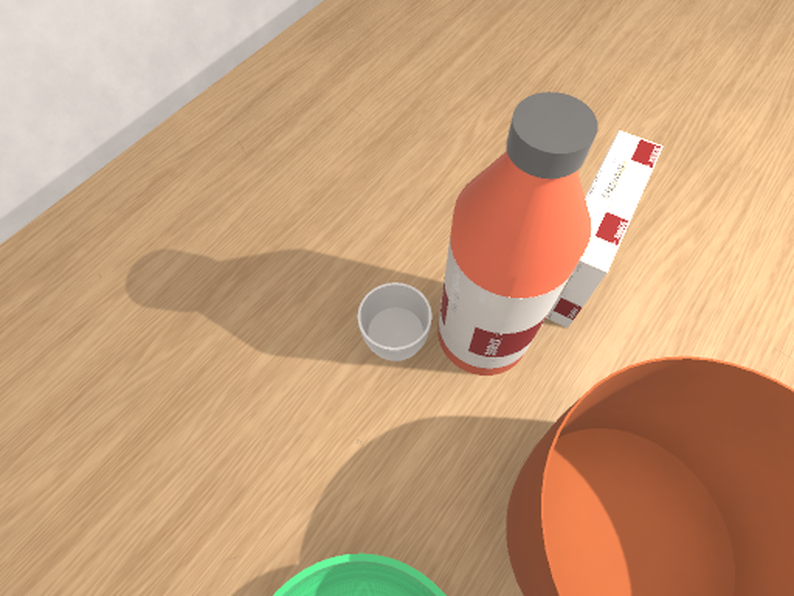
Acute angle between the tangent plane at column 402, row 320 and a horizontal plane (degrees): 0
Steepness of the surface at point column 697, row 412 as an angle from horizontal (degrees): 87
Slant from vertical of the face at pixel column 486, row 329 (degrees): 0
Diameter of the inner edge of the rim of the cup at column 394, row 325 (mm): 44
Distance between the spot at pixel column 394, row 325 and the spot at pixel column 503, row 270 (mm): 141
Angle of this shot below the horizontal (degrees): 63
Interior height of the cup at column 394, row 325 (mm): 28
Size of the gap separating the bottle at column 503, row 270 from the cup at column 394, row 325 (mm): 6
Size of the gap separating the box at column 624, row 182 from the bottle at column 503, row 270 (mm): 6
